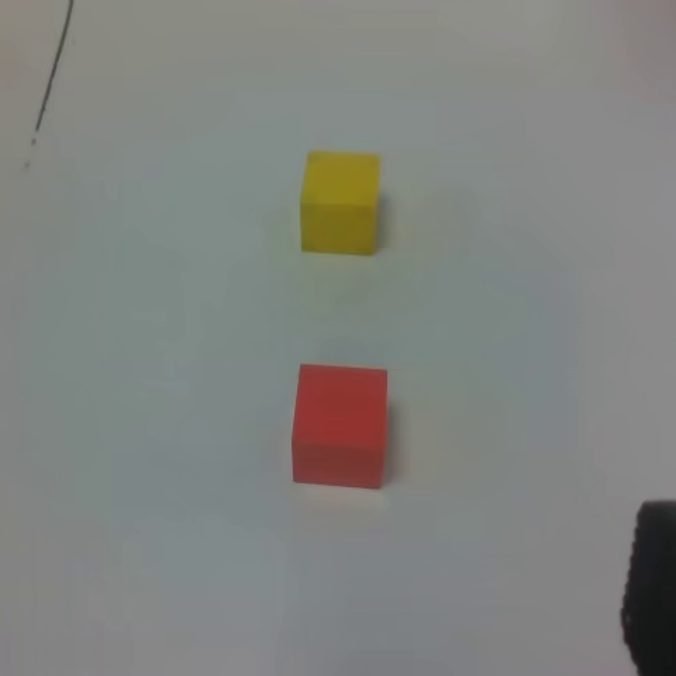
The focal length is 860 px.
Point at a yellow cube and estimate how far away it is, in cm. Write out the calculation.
Location: (338, 200)
Edge pixels: (336, 253), (343, 153)
Size in pixels = √((343 − 336)² + (253 − 153)²) = 100 px
True size ≈ 5.5 cm
Distance = focal length × true size / size in pixels = 860 × 5.5 / 100 = 47.3 cm
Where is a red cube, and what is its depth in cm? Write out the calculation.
Location: (338, 440)
Edge pixels: (335, 485), (345, 367)
Size in pixels = √((345 − 335)² + (485 − 367)²) = 118 px
True size ≈ 5.5 cm
Distance = focal length × true size / size in pixels = 860 × 5.5 / 118 = 40.1 cm
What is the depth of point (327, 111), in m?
0.564
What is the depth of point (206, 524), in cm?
39.0
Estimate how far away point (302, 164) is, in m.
0.535
